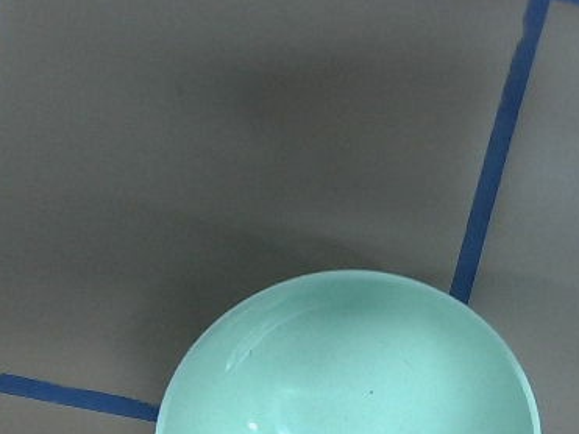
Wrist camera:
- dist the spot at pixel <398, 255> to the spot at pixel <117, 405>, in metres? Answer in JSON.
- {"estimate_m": 0.151}
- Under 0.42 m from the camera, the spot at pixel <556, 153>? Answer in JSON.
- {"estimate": true}
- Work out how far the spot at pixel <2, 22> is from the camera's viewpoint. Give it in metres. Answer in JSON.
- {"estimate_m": 0.330}
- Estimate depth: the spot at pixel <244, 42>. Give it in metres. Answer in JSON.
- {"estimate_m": 0.325}
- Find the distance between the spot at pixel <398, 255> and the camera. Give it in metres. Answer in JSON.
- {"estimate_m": 0.339}
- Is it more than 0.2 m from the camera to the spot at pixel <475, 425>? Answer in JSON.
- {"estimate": true}
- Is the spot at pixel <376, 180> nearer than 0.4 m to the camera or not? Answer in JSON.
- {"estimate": true}
